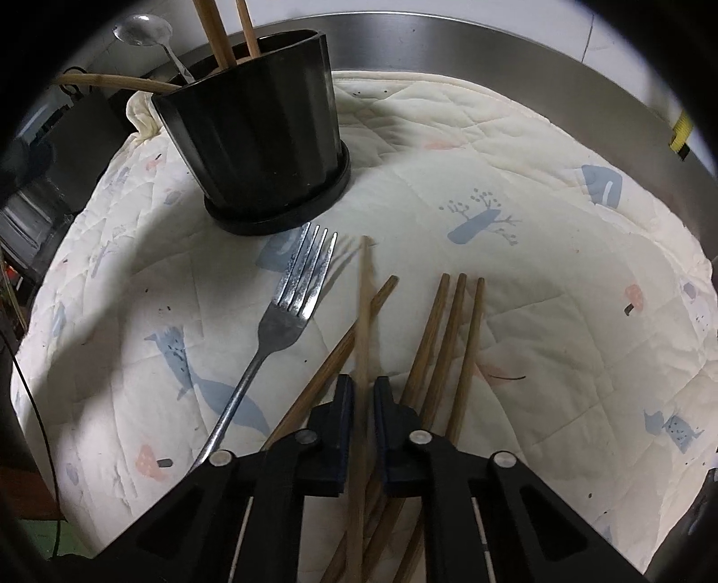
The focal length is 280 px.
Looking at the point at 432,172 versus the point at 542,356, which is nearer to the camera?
the point at 542,356

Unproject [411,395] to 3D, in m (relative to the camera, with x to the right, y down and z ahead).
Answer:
(0.023, 0.040, 0.119)

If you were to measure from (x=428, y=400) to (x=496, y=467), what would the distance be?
0.059 m

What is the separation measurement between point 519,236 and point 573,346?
3.06 inches

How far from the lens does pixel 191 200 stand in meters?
0.187

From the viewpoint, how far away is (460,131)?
0.184 m

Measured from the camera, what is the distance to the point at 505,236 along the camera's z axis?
0.153m

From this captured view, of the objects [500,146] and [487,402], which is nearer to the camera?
[487,402]

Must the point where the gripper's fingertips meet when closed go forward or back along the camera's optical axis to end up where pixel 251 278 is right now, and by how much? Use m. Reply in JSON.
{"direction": "forward", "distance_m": 0.024}

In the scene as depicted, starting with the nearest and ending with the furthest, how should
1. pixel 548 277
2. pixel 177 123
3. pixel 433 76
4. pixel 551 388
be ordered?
1. pixel 177 123
2. pixel 551 388
3. pixel 548 277
4. pixel 433 76

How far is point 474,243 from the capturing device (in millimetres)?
152

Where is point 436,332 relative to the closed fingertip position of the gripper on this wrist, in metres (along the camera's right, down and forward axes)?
(0.036, -0.025, 0.003)

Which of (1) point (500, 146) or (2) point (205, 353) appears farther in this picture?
(1) point (500, 146)

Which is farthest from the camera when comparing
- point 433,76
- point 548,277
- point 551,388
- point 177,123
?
point 433,76

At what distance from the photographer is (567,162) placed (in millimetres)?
153

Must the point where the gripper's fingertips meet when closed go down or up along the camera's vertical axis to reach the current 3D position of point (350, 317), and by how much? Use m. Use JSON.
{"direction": "up", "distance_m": 0.032}

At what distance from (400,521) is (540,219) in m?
0.201

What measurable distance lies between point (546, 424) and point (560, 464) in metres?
0.026

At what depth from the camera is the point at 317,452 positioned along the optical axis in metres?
0.072

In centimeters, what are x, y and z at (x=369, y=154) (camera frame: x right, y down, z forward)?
(0.7, -12.1, 19.3)

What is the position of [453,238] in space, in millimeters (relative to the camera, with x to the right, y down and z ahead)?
(55, -42, 155)

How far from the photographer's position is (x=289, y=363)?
0.430ft

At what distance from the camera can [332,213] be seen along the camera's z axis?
169 mm

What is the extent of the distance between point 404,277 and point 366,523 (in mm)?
125

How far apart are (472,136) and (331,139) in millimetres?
122

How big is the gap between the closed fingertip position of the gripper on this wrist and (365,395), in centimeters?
0.8

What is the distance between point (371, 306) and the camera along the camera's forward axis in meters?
0.140
